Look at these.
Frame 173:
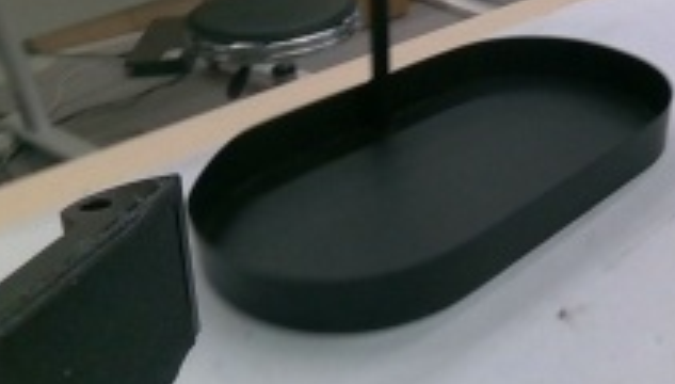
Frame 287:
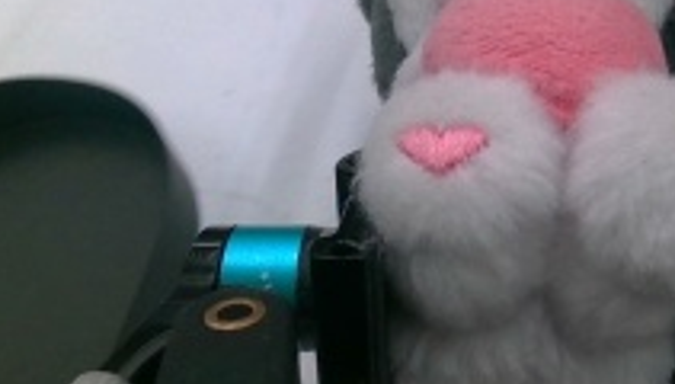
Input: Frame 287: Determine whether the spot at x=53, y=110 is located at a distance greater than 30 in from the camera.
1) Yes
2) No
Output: 2) No
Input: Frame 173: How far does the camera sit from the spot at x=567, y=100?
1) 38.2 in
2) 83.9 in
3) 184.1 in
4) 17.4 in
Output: 4) 17.4 in
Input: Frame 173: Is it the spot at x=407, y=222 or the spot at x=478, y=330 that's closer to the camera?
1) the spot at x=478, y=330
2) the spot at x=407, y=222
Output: 1) the spot at x=478, y=330
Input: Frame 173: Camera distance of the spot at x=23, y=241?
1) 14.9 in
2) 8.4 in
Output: 1) 14.9 in
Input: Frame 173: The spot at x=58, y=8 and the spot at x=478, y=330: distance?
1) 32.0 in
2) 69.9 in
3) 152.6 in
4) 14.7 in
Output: 2) 69.9 in
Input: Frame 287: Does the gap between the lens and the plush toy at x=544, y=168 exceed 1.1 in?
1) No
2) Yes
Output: 2) Yes
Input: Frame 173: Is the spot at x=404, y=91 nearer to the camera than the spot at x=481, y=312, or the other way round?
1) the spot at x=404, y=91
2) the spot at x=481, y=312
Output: 2) the spot at x=481, y=312
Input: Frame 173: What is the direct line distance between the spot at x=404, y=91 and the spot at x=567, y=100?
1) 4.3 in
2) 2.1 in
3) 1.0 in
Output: 1) 4.3 in
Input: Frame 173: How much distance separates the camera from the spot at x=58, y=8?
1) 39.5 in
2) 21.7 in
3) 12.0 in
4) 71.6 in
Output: 4) 71.6 in
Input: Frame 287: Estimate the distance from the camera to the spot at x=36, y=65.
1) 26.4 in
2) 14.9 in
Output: 2) 14.9 in
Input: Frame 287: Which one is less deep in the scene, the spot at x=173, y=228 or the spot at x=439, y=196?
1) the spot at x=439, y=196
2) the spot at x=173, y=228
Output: 1) the spot at x=439, y=196
